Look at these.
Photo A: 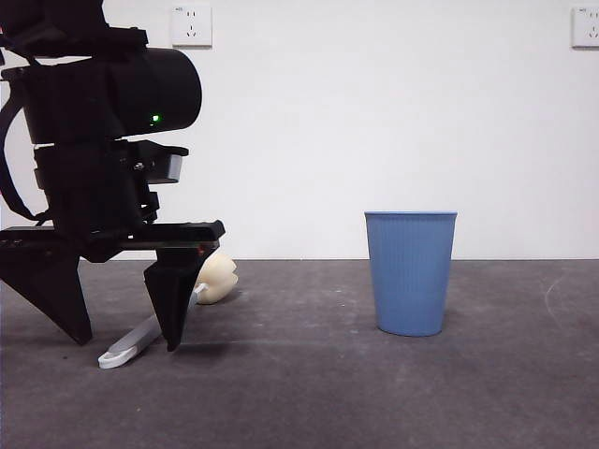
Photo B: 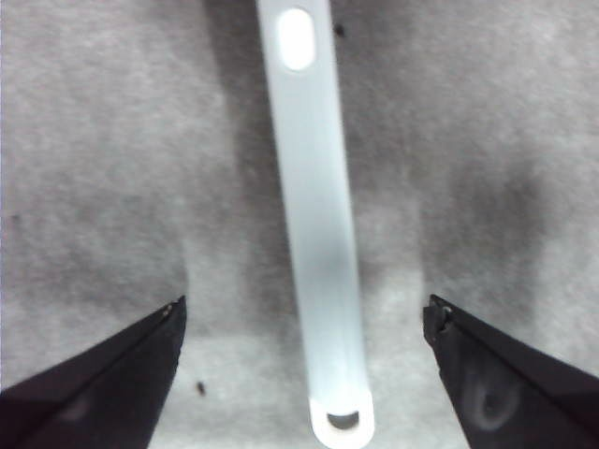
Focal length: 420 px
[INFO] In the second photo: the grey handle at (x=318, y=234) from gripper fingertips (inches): 1.0
